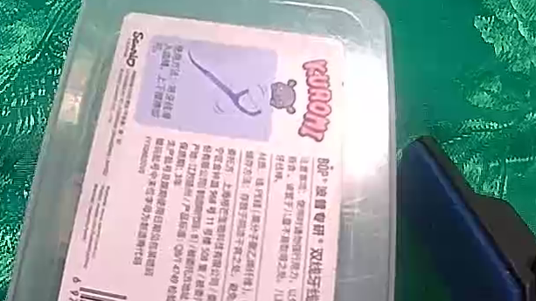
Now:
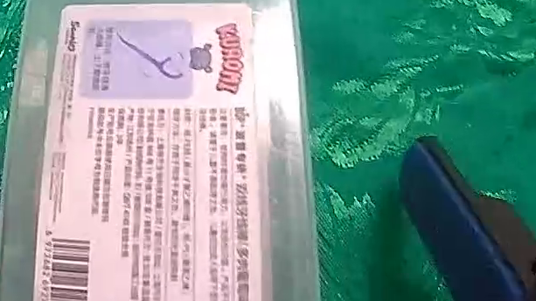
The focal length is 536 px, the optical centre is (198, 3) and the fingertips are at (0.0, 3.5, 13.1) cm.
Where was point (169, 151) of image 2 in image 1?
[236, 201]
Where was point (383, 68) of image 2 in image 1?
[456, 129]
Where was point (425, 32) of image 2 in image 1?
[500, 96]
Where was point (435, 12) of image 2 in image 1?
[511, 76]
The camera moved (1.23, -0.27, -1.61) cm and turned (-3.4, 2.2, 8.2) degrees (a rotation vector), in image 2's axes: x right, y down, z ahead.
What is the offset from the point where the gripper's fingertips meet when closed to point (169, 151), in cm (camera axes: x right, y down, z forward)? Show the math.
In image 1: (236, 201)
Lens distortion: small
Without the rotation = (236, 201) rotated by (3.4, -2.2, -8.2) degrees = (240, 159)
Shift in x = 240 − 169 = 71 px
Pixels from centre = 240 − 198 = 42 px
Depth = (focal length × move right − pixels from centre × move ahead) ÷ shift = (536 × 1.23 − 42 × (-1.61)) ÷ 71 = (659.28 − (-67.62)) ÷ 71 = 726.9 ÷ 71 = 10.2 cm
Right of the camera = (x − centre x) × depth ÷ focal length = (169 − 198) × 10.2 ÷ 536 = -0.6 cm
Down from the camera = (y − centre y) × depth ÷ focal length = (151 − 3) × 10.2 ÷ 536 = 2.8 cm
Offset = (right, down, depth) − fingertips = (-0.6, 2.8, 10.2) − (0.0, 3.5, 13.1) = (-0.6, -0.7, -2.9) cm
Between the fingers? maybe
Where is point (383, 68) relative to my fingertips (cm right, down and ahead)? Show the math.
In image 1: (456, 129)
Lens distortion: too large to triangulate
Depth ≈ 13.9 cm
Right of the camera ≈ 5.0 cm
Down from the camera ≈ 1.8 cm
Offset = (right, down, depth) − fingertips = (5.0, 1.8, 13.9) − (0.0, 3.5, 13.1) = (5.0, -1.7, 0.8) cm
Between the fingers? no
